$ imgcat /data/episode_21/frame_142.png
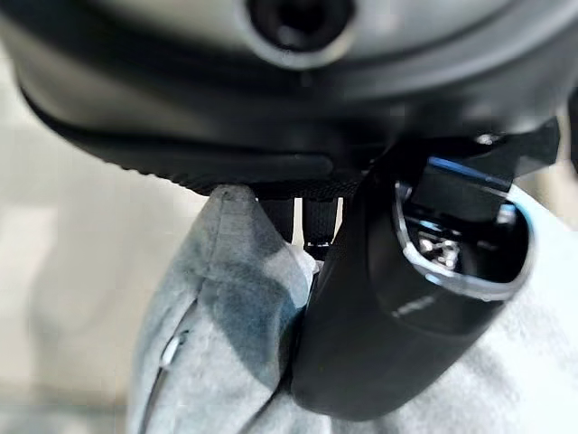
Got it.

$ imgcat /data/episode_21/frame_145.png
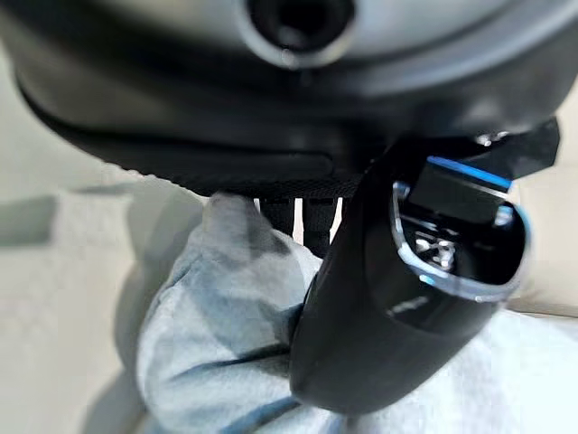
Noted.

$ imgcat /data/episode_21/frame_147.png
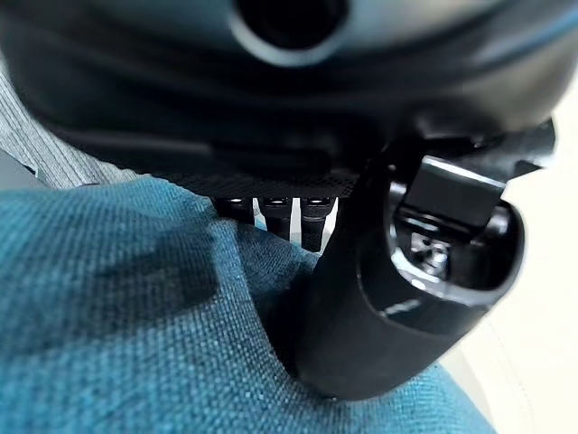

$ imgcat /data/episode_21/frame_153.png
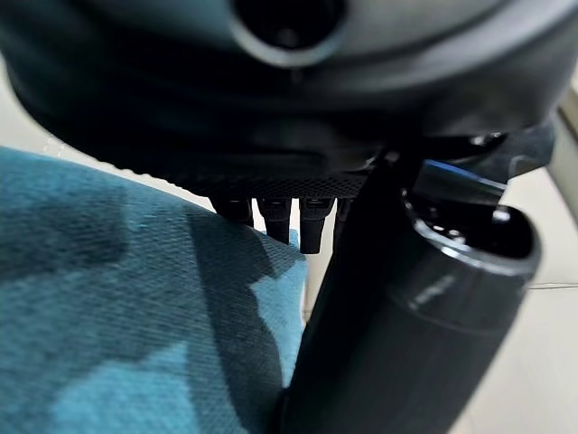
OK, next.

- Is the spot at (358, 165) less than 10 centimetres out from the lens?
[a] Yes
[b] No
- a
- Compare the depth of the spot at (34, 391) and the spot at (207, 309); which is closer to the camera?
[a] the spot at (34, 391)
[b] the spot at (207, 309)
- a
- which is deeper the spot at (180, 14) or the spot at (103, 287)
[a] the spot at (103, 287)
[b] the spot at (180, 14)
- a
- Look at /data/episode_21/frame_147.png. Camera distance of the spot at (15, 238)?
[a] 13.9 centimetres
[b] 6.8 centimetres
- b
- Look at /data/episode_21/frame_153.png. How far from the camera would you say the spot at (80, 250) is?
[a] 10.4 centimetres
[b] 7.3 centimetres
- b
